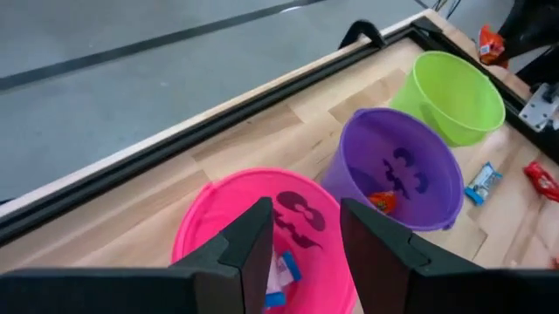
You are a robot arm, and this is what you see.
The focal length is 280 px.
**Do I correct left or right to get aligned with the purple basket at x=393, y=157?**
right

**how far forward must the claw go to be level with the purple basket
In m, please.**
0.262

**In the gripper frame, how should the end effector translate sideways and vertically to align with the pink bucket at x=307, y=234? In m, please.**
right by 0.017, down by 0.124

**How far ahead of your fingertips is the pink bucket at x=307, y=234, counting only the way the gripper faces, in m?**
0.163

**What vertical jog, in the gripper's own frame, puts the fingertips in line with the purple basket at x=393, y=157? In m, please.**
down by 0.072

